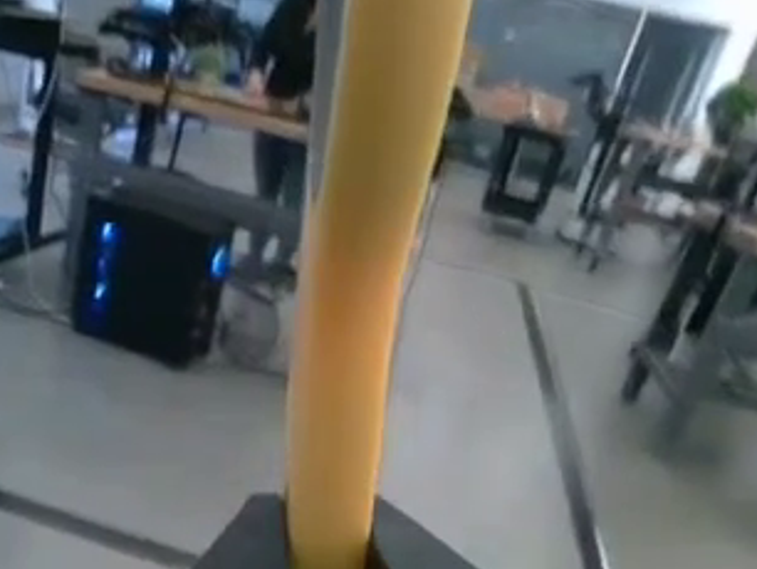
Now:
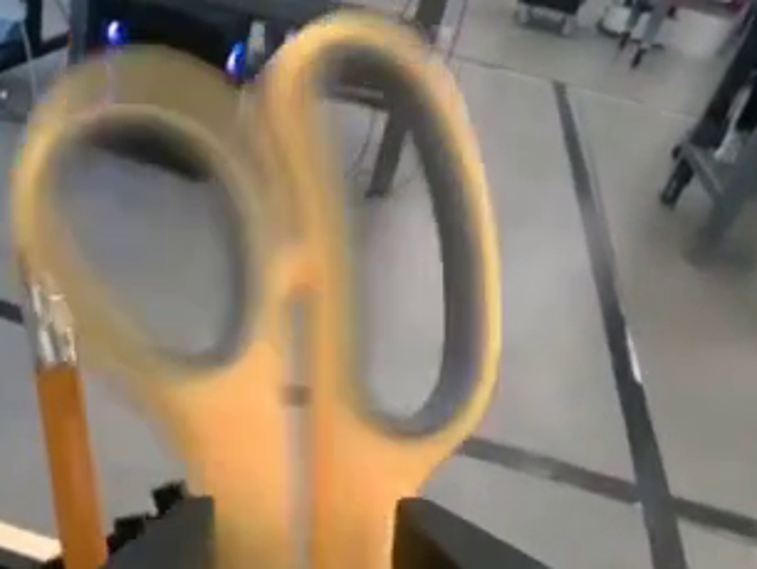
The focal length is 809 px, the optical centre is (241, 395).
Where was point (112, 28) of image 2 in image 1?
[106, 229]
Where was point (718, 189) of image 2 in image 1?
[673, 389]
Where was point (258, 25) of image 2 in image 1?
[241, 232]
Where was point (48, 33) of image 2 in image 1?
[46, 228]
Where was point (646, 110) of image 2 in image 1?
[603, 312]
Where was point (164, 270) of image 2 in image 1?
[143, 457]
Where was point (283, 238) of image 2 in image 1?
moved
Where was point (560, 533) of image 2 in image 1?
out of view
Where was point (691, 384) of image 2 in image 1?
out of view
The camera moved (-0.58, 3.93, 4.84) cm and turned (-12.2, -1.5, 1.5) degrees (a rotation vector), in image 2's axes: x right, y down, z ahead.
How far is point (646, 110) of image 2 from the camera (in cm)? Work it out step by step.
In image 1: (603, 312)
Lens distortion: small
Without the rotation = (603, 312) rotated by (12.2, 1.5, -1.5) degrees = (642, 118)
Disparity in y = 118 - 110 = 8 px, too small to triangulate
Depth by eye: about 414.6 cm
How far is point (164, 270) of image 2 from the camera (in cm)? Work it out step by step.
In image 1: (143, 457)
Lens distortion: small
Without the rotation = (143, 457) rotated by (12.2, 1.5, -1.5) degrees = (163, 286)
Disparity in y = 286 - 270 = 16 px
Pixels from centre = 286 - 395 = -109 px
Depth = (focal length * move down - pixels from centre * move ahead) / disparity = (809 * 3.93 - (-109) * 4.84) / 16 = (3179.37 - (-527.56)) / 16 = 3706.93 / 16 = 231.7 cm
